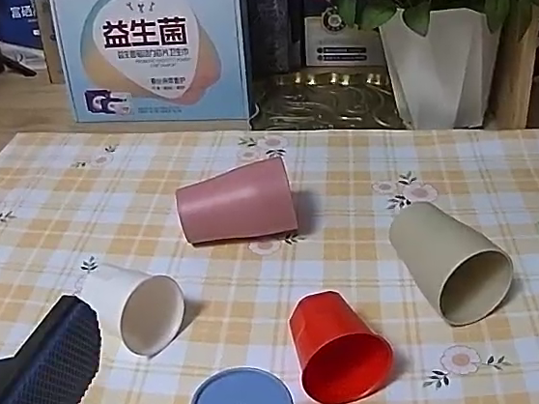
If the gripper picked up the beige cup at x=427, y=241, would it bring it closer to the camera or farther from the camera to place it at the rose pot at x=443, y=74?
farther
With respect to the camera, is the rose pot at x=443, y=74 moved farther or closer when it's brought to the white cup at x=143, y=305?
closer
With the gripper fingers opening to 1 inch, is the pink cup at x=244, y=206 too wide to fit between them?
yes
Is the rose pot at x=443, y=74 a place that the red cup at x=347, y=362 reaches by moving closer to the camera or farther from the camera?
farther
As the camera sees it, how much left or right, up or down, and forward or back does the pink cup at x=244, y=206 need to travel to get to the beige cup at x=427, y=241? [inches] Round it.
6 inches right, 1 inch down, 2 inches back
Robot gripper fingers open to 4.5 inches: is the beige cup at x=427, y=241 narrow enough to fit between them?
yes
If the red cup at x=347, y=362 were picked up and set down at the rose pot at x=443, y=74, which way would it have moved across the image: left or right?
right
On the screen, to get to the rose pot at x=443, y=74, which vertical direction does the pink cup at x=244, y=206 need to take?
up
